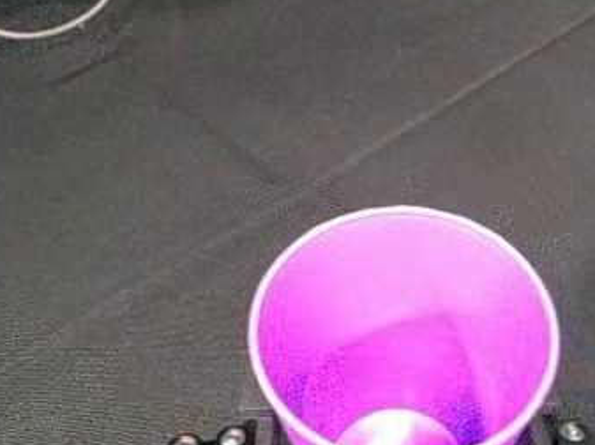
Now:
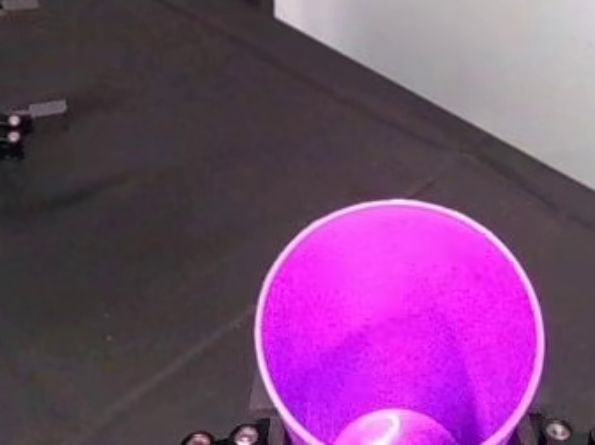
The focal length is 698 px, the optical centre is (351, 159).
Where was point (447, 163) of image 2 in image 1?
out of view
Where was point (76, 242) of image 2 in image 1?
[257, 27]
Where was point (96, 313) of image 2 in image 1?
[289, 86]
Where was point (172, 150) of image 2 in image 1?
out of view
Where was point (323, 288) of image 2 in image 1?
moved
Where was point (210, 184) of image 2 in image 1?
out of view
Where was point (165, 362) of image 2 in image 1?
[373, 132]
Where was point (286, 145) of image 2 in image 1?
out of view
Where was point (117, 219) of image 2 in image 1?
[298, 8]
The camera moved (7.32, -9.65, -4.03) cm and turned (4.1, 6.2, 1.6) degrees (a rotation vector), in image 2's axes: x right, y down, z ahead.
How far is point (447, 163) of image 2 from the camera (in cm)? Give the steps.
In image 1: out of view, so can't triangulate
Depth ≈ 50.7 cm
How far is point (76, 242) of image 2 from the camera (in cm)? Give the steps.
In image 1: (257, 27)
Lens distortion: small
Corrected for the turn = (257, 27) rotated by (-4.1, -6.2, -1.6) degrees = (177, 80)
Parallax in y = 80 − 242 = -162 px
Pixels from centre = 80 − 159 = -79 px
Depth = (focal length × move down − pixels from centre × move ahead) / parallax = (698 × (-9.65) − (-79) × (-4.03)) / (-162) = (-6735.7 − 318.37) / (-162) = -7054.07 / (-162) = 43.5 cm
